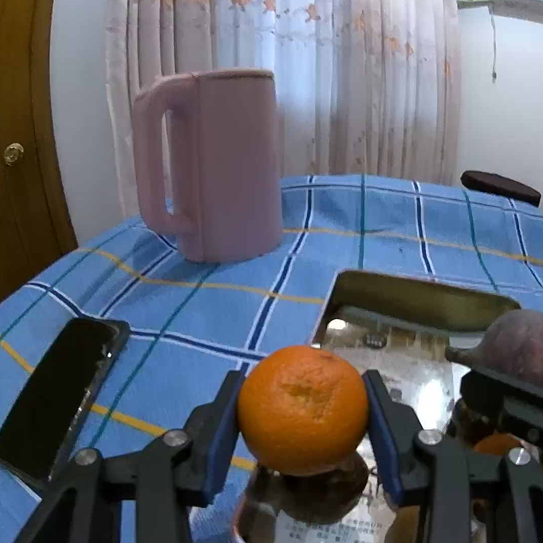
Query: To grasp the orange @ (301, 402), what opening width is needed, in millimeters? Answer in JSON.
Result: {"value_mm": 43}
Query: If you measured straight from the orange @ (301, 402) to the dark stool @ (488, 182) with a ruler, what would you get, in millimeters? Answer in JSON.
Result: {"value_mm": 2163}
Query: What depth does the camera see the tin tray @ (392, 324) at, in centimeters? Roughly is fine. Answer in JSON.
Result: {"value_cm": 24}
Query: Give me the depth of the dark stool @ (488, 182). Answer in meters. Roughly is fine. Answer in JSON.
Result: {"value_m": 1.68}
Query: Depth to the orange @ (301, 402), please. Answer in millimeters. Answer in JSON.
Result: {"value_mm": 90}
